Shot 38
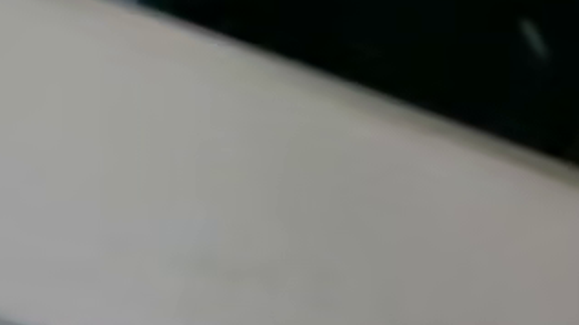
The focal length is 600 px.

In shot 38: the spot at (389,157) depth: 27 inches
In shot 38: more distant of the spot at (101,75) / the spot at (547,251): The spot at (547,251)
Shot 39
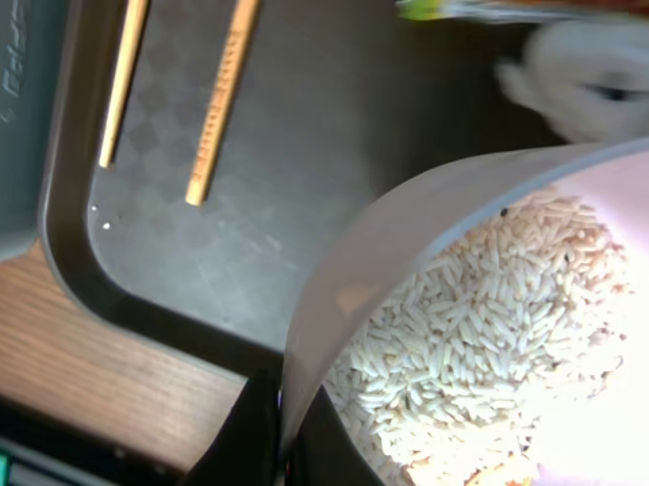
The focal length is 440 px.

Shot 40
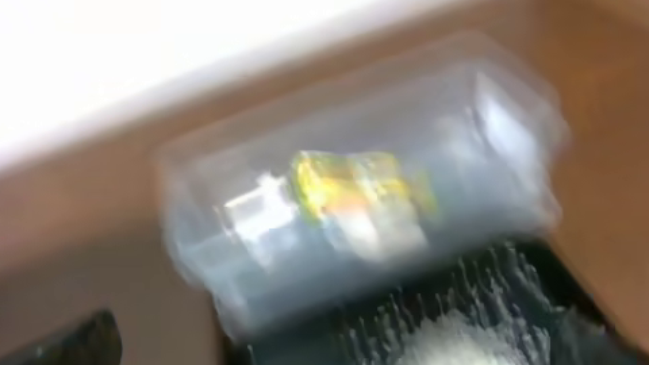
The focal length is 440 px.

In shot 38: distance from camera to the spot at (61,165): 23 inches
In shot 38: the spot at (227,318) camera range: 26 inches
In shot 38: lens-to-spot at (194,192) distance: 25 inches
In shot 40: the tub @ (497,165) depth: 15 inches
